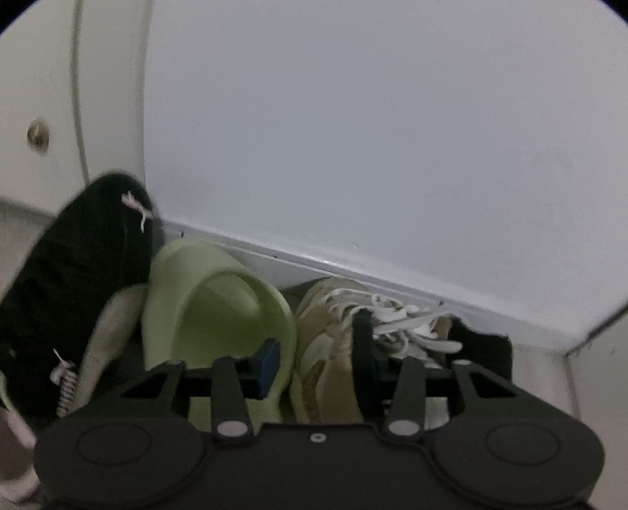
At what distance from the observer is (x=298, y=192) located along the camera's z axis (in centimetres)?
25.0

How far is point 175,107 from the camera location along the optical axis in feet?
0.610

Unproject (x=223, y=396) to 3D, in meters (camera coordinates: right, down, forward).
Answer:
(-0.027, 0.034, 0.072)

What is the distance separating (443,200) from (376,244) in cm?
8.1

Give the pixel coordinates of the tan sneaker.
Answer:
(334, 353)

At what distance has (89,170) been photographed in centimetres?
22.1

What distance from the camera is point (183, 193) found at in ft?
0.816

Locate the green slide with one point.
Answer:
(212, 306)

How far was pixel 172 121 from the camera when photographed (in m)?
0.195

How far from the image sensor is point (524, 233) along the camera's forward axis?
0.261m

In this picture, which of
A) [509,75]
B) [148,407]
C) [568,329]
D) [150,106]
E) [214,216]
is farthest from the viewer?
[568,329]

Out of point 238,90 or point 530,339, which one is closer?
point 238,90

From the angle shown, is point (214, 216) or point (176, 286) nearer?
point (176, 286)

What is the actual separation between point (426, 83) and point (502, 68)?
0.207 ft

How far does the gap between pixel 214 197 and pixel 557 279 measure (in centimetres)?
43.7

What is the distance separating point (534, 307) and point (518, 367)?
10.2cm

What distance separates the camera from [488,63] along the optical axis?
0.144m

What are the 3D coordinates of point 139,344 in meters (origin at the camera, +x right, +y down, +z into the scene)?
(-0.117, 0.047, 0.157)

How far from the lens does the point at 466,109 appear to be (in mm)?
177
